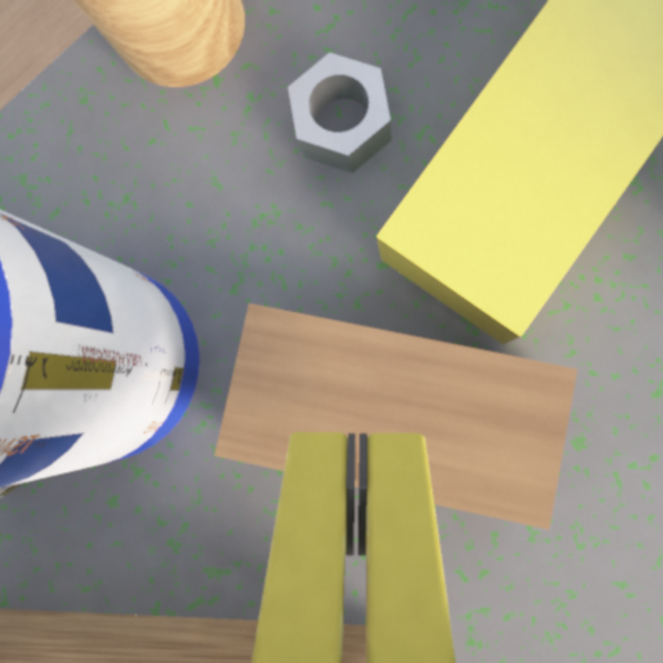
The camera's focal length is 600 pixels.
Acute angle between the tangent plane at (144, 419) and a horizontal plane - 90°
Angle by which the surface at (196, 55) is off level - 90°
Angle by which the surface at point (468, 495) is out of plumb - 90°
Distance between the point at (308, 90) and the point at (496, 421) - 12.6 centimetres
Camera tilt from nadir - 9°
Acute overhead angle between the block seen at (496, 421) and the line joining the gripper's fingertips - 11°
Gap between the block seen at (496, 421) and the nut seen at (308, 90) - 5.7 centimetres
